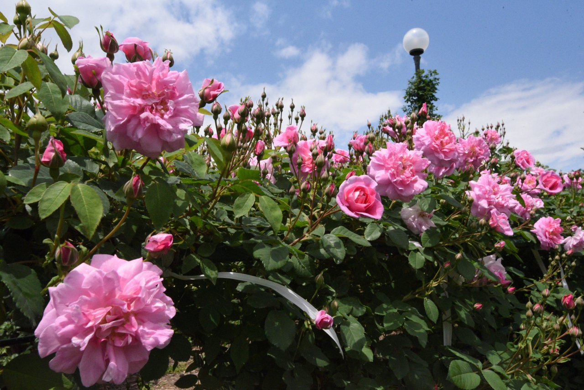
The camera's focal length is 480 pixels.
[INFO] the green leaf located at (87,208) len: 4.2 cm
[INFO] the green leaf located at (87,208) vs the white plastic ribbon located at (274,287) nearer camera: The green leaf
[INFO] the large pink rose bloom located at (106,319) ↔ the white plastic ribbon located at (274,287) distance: 21.3 cm
